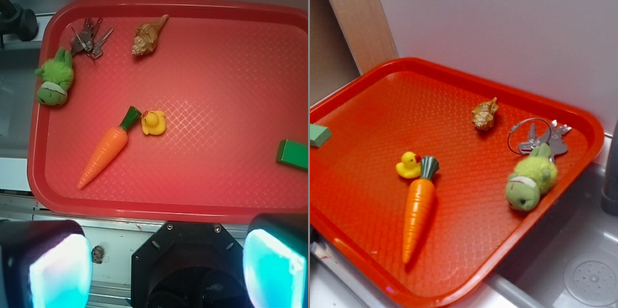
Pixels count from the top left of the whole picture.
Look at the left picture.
Q: Give me the depth of the keys seen at [89, 39].
A: 301mm
Q: Estimate the true distance between the plush seen at [55, 77] and the keys seen at [89, 39].
A: 79mm
Q: Depth estimate for the plush seen at [55, 77], please.
A: 272mm
Q: Pixel [133, 65] — depth?
A: 300mm
Q: distance from pixel [133, 65] to pixel [115, 290]?
A: 313mm
Q: Find the real distance, not the image one, between pixel [188, 14] and pixel [239, 198].
A: 268mm
Q: How far apart, point to point, are pixel [182, 14] and pixel [252, 40]?
A: 110mm
Q: What's the depth to pixel [182, 14]?
A: 300mm
